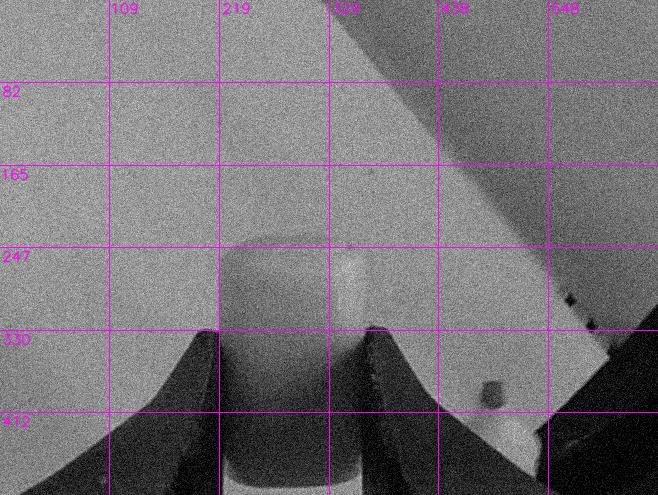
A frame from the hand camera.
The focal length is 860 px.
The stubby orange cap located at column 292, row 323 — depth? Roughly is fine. 5 in
